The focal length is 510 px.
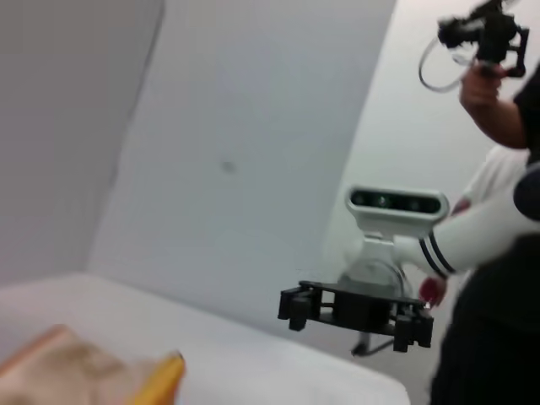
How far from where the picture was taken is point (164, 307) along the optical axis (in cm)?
85.6

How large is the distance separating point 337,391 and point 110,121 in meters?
0.562

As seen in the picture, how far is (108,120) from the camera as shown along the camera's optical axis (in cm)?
86.9

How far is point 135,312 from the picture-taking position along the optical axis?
2.573 ft

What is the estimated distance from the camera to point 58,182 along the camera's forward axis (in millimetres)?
784

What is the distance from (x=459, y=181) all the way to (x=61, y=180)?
1.230 m

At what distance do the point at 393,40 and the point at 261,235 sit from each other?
3.306ft

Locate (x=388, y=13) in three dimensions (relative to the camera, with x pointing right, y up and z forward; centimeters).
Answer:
(21.2, 32.6, 88.4)

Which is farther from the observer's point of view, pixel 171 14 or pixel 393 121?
pixel 393 121

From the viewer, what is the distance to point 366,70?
35.00 inches

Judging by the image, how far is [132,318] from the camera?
0.752 m

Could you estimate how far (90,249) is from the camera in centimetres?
94.6

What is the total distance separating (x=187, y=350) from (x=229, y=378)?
8.1cm

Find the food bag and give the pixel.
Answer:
(77,371)

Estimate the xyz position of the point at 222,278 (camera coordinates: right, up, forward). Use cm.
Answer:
(-7.5, -13.2, 91.5)

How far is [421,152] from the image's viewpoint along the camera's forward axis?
5.321ft

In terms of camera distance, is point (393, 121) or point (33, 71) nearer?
point (33, 71)

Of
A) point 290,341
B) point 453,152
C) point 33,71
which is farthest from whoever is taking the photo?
point 453,152
